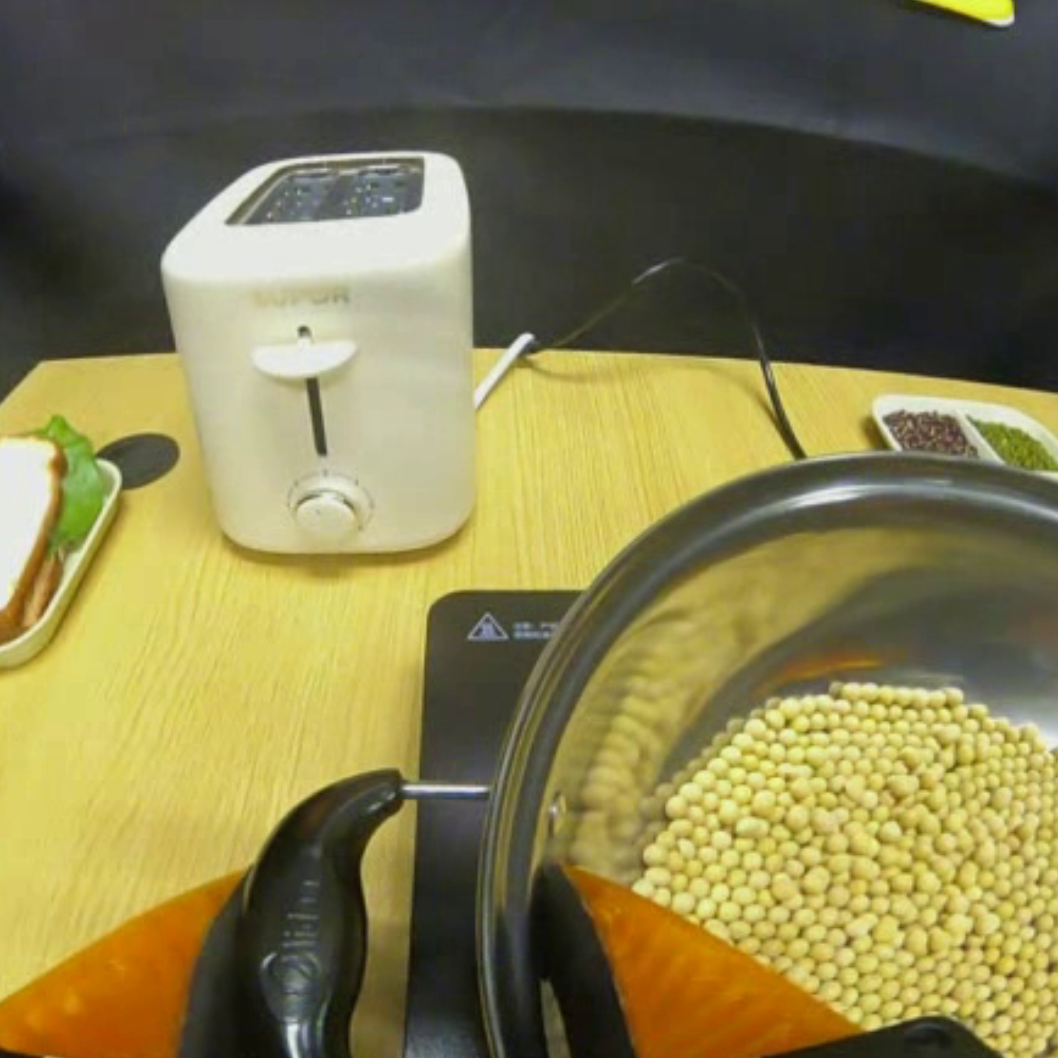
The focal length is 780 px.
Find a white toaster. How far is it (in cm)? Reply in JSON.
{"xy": [323, 318], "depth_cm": 26.2}
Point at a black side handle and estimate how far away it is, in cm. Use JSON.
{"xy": [301, 944], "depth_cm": 11.2}
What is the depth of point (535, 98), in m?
0.441
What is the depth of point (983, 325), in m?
0.537
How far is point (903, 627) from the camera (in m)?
0.211
